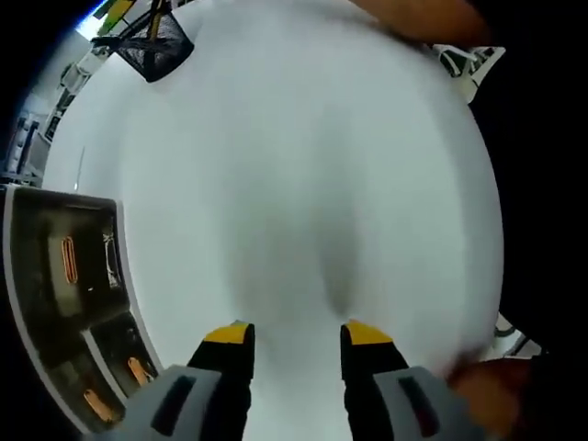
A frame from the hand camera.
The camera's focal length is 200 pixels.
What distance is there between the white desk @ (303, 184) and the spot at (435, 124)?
approximately 14.0 cm
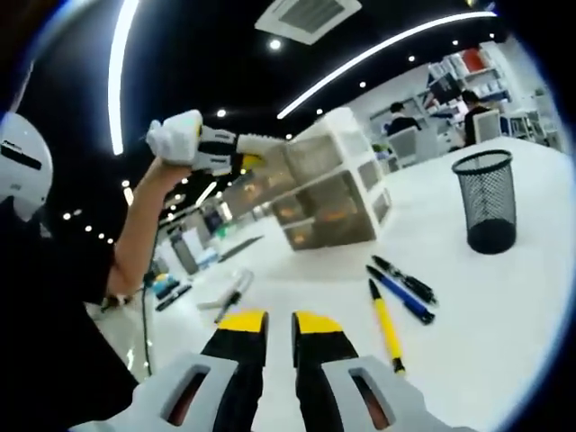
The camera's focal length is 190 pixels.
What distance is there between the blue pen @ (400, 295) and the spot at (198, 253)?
approximately 156.4 cm
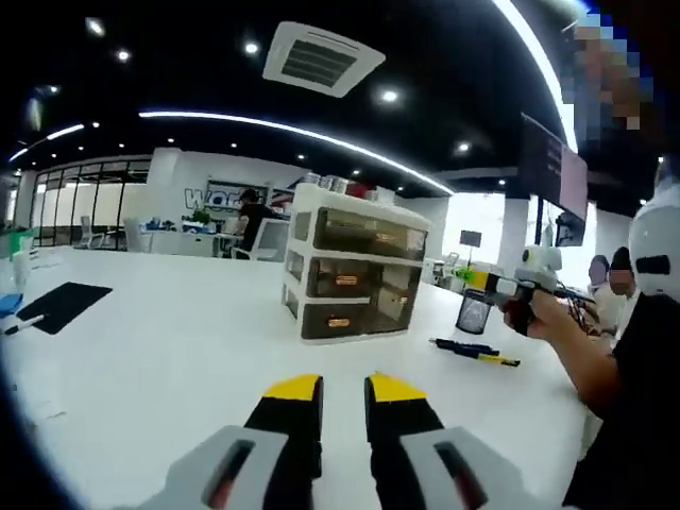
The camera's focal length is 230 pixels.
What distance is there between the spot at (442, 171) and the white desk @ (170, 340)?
approximately 538.5 cm
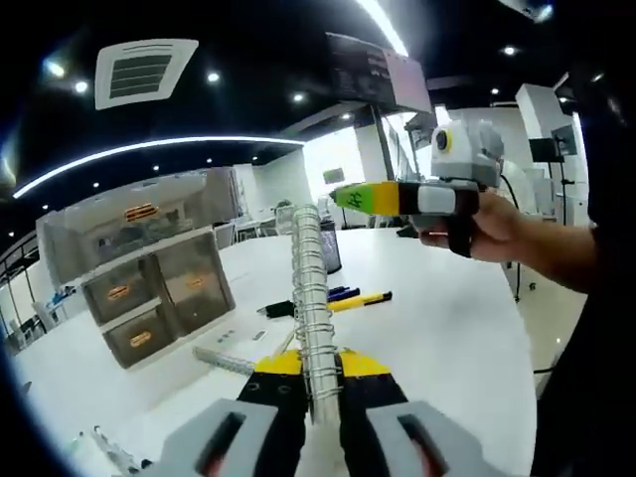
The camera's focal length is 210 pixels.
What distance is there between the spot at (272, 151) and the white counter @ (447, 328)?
approximately 607.0 cm
